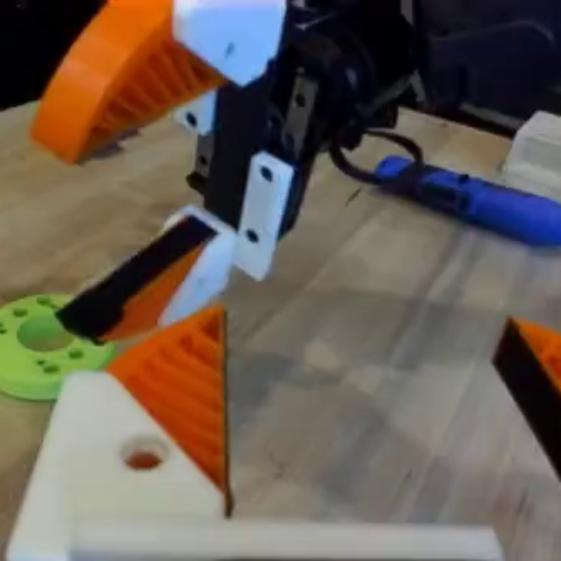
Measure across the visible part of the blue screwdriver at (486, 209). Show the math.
True size ≈ 4.1 cm
Edge pixels: (482, 226), (493, 185)
Size in pixels = √((493 − 482)² + (226 − 185)²) = 42 px
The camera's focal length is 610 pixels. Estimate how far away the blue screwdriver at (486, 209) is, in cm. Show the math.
Depth = focal length × true size / size in pixels = 610 × 4.1 / 42 = 59.5 cm
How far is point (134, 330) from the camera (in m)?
0.288
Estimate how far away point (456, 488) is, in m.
0.359
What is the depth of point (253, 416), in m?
0.384
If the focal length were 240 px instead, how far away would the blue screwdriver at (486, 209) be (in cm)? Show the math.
Depth = focal length × true size / size in pixels = 240 × 4.1 / 42 = 23.4 cm
